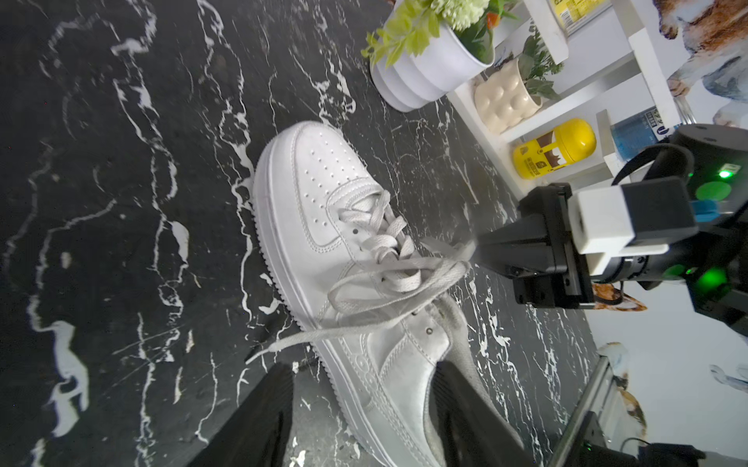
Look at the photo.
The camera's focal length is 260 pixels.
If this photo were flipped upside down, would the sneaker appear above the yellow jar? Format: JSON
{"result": "yes"}

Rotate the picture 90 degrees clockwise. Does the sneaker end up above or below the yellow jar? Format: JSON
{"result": "above"}

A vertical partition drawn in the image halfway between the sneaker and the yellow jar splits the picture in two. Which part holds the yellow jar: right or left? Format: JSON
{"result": "right"}

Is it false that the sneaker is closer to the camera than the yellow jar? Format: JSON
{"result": "no"}

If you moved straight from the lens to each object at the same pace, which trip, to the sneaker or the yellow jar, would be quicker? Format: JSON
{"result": "the sneaker"}

